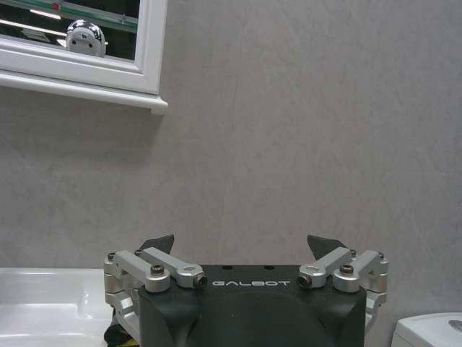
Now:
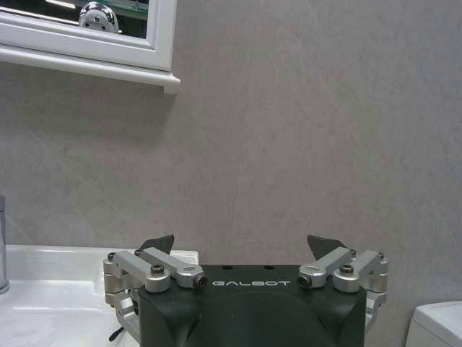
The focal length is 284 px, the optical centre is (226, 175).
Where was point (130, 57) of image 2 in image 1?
[118, 81]
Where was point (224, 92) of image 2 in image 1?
[211, 113]
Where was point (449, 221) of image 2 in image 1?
[426, 236]
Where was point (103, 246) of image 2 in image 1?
[89, 267]
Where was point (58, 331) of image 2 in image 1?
out of view
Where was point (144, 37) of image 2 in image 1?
[133, 60]
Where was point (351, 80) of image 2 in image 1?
[332, 102]
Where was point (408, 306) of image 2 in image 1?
[390, 319]
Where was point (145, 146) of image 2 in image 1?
[132, 166]
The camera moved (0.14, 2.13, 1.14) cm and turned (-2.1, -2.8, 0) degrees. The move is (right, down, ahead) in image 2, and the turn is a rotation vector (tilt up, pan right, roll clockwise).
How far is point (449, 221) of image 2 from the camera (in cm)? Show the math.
In image 1: (426, 236)
Lens distortion: small
Without the rotation = (426, 236) rotated by (2.1, 2.8, 0) degrees = (446, 227)
Shift in y = 227 - 221 = 6 px, too small to triangulate
Depth ≈ 86.8 cm
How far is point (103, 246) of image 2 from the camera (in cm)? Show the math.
In image 1: (89, 267)
Lens distortion: small
Without the rotation = (89, 267) rotated by (2.1, 2.8, 0) degrees = (107, 254)
Shift in y = 254 - 246 = 8 px, too small to triangulate
Depth ≈ 65.2 cm
